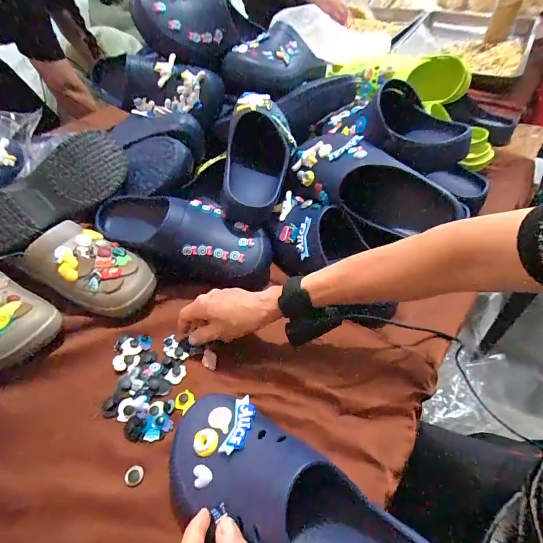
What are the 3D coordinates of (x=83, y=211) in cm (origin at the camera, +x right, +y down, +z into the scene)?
(-29.6, -9.3, 58.2)

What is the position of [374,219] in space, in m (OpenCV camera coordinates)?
(0.160, -0.078, 0.527)

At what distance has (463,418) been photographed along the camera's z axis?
0.850m

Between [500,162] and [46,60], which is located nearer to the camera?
[500,162]

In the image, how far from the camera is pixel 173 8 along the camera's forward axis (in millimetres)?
702

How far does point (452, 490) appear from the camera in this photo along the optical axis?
0.460 metres

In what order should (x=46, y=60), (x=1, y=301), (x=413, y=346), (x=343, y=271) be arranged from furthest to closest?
(x=46, y=60), (x=1, y=301), (x=413, y=346), (x=343, y=271)

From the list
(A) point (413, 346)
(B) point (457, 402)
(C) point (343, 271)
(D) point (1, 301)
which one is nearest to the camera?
(C) point (343, 271)

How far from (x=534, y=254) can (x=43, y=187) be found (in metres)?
0.640

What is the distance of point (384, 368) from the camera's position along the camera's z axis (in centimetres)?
43.4

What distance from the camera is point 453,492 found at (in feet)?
1.504

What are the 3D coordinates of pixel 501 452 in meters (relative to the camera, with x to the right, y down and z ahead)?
(0.339, 0.267, 0.476)

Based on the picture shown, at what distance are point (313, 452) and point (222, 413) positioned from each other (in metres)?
0.099

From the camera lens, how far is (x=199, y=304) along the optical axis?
434mm

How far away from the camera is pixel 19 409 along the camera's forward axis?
1.465ft

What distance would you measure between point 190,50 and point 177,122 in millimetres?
177

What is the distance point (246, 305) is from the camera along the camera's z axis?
0.409 metres

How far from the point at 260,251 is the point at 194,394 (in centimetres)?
22.0

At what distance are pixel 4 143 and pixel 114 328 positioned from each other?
354 mm

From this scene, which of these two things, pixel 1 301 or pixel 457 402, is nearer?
pixel 1 301

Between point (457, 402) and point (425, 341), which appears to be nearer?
point (425, 341)

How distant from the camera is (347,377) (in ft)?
1.412

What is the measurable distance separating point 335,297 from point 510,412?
882 mm
